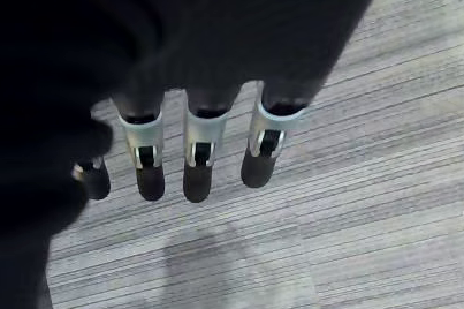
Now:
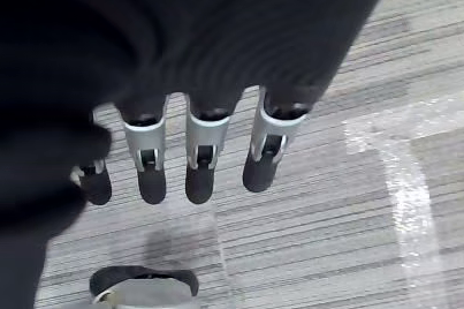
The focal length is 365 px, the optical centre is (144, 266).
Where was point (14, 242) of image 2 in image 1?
on the gripper
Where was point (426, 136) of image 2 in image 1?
out of view
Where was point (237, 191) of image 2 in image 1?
[346, 284]
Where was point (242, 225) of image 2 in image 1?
out of view
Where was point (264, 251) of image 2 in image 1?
out of view
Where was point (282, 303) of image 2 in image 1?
out of view
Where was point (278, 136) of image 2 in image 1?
on the gripper
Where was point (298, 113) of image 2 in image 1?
on the gripper
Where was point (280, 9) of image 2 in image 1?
on the gripper
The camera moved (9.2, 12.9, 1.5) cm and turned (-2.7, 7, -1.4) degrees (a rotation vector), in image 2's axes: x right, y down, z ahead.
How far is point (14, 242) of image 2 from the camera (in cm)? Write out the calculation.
In image 1: it moves with the camera, so can't triangulate
Estimated depth ≈ 6.1 cm
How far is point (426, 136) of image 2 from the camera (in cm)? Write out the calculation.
In image 1: out of view, so can't triangulate
Estimated depth ≈ 56.5 cm
